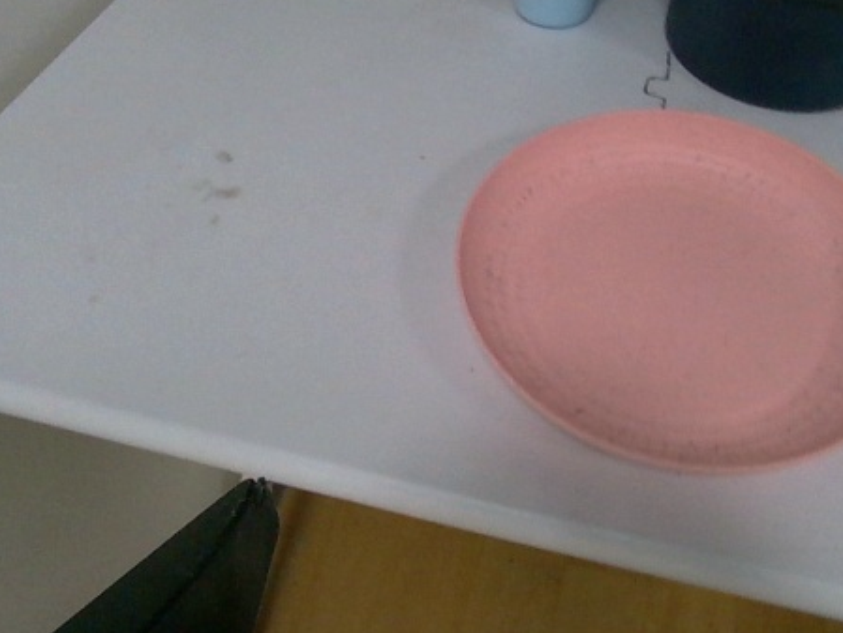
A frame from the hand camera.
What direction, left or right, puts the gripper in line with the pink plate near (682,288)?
right
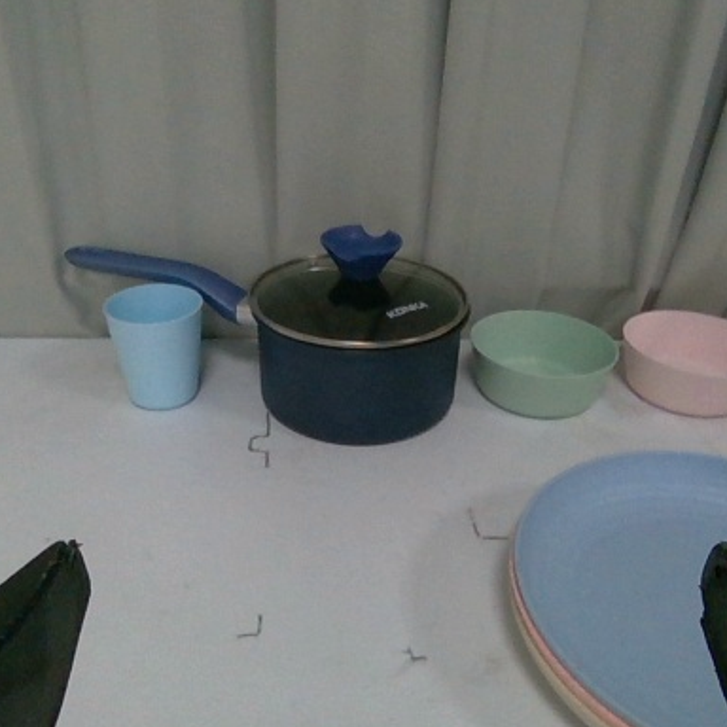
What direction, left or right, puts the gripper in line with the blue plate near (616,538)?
right
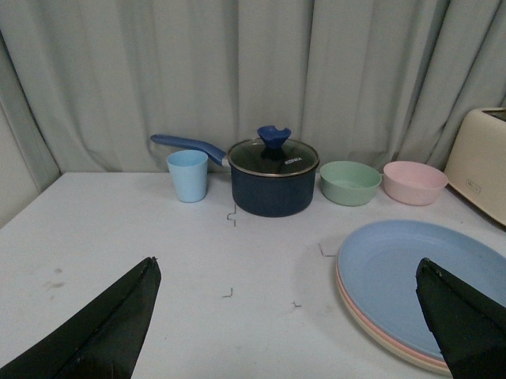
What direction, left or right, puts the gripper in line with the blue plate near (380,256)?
right
